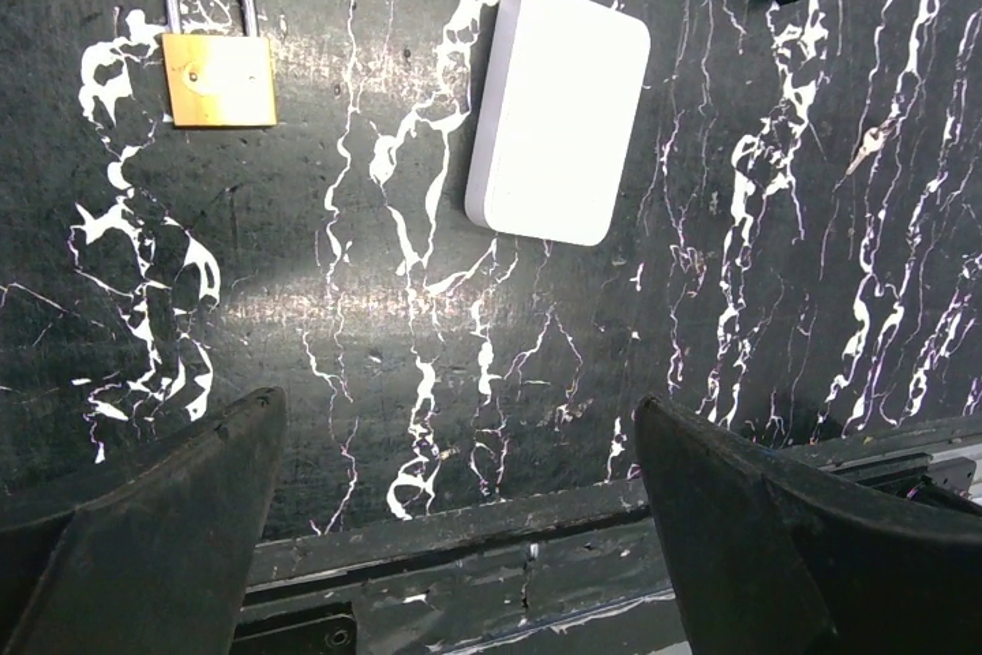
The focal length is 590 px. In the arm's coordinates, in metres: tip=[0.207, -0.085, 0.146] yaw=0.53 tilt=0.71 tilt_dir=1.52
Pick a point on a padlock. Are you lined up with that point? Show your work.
Padlock: at (218, 67)
Where the gripper would land if it went straight down: (333, 292)
Gap right in the picture ≈ -0.040 m
Gap up in the picture ≈ 0.090 m
Picture right, in the arm's axes = (cos(yaw), sin(yaw)) = (cos(0.53), sin(0.53)) = (0.863, 0.506)
Picture up, in the arm's axes = (-sin(yaw), cos(yaw)) = (-0.506, 0.863)
Move = gap right × picture right + gap up × picture up = -0.040 × (0.863, 0.506) + 0.090 × (-0.506, 0.863) = (-0.080, 0.057) m
Target = tip + move = (0.207, -0.085) + (-0.080, 0.057) = (0.127, -0.028) m
Distance to move = √((-0.080)² + 0.057²) = 0.098 m
Lined up (within 0.02 m)? 0.098 ≥ 0.02, so no
